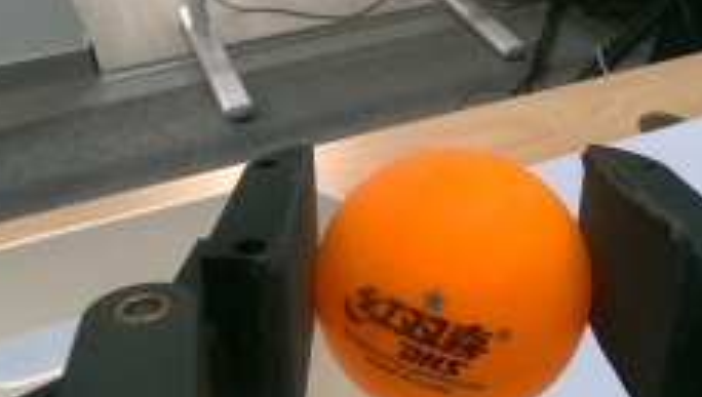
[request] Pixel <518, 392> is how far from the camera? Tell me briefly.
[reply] I'd say 102 mm.
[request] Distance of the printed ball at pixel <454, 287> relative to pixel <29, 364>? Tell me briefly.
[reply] My estimate is 304 mm.
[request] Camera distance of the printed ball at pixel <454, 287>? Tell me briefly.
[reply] The depth is 96 mm.
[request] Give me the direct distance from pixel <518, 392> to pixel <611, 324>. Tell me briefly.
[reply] roughly 18 mm
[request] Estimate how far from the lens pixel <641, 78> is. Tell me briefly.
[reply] Depth: 603 mm.
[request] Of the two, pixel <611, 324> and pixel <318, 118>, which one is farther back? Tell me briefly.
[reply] pixel <318, 118>
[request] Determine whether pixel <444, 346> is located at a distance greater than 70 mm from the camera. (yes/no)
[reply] Yes
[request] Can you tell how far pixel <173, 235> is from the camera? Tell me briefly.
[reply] Looks like 225 mm.
